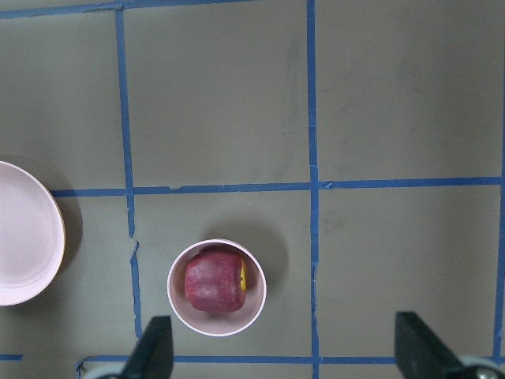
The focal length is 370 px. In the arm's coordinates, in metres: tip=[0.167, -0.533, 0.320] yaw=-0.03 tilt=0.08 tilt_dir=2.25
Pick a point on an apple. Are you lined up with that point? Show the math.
Apple: pixel (215, 279)
Going straight down, the gripper lands at: (279, 224)
Offset right in the picture: about -0.076 m
Offset up in the picture: about -0.057 m
Picture right, in the arm's axes = (cos(yaw), sin(yaw)) = (cos(-0.03), sin(-0.03)) = (1.000, -0.030)
Picture up, in the arm's axes = (-sin(yaw), cos(yaw)) = (0.030, 1.000)
Move = offset right * picture right + offset up * picture up = -0.076 * (1.000, -0.030) + (-0.057) * (0.030, 1.000) = (-0.078, -0.055) m
New position = tip + move = (0.167, -0.533) + (-0.078, -0.055) = (0.089, -0.588) m
Distance to move = sqrt((-0.078)^2 + (-0.055)^2) = 0.095 m
Lined up (within 0.02 m)? 0.095 >= 0.02, so no
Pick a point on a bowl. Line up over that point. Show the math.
Bowl: pixel (209, 324)
Going straight down, the gripper lands at: (279, 224)
Offset right in the picture: about -0.089 m
Offset up in the picture: about -0.118 m
Picture right, in the arm's axes = (cos(yaw), sin(yaw)) = (cos(-0.03), sin(-0.03)) = (1.000, -0.030)
Picture up, in the arm's axes = (-sin(yaw), cos(yaw)) = (0.030, 1.000)
Move = offset right * picture right + offset up * picture up = -0.089 * (1.000, -0.030) + (-0.118) * (0.030, 1.000) = (-0.093, -0.115) m
New position = tip + move = (0.167, -0.533) + (-0.093, -0.115) = (0.074, -0.648) m
Distance to move = sqrt((-0.093)^2 + (-0.115)^2) = 0.148 m
Lined up before the move (within 0.02 m)? 0.148 >= 0.02, so no
